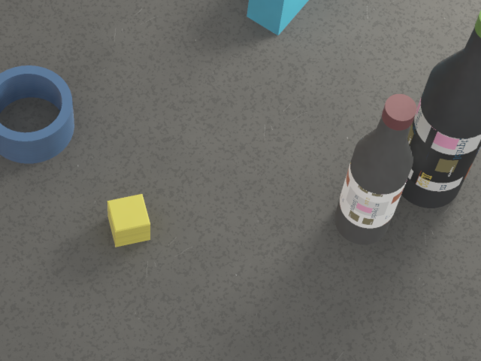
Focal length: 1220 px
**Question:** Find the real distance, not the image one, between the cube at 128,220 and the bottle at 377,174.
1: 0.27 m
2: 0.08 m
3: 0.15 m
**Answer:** 1

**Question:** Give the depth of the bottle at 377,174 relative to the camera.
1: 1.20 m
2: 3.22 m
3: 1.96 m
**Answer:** 1

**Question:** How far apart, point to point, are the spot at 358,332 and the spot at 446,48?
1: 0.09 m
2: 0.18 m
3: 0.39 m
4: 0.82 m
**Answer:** 3

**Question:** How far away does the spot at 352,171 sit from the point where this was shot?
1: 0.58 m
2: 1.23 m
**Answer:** 2

